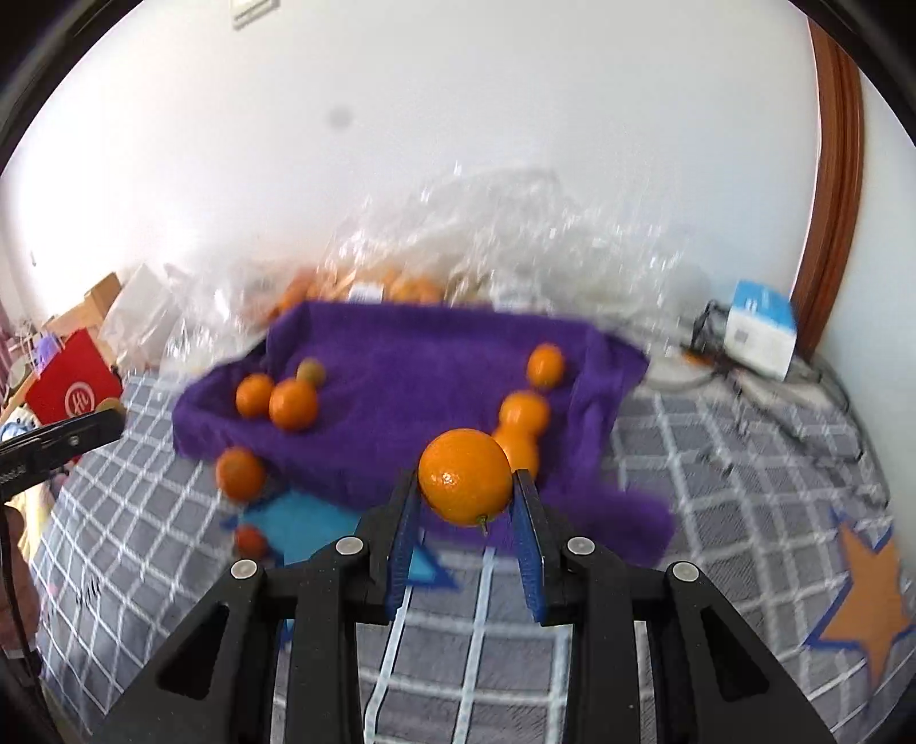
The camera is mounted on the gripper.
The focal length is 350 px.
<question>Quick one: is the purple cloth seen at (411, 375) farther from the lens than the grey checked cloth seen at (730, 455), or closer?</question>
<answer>farther</answer>
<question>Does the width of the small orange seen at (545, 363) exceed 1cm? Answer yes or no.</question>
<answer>yes</answer>
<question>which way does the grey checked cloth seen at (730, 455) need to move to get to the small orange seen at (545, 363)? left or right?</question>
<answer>left</answer>
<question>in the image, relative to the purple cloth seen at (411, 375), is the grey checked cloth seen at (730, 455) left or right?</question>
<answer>right</answer>
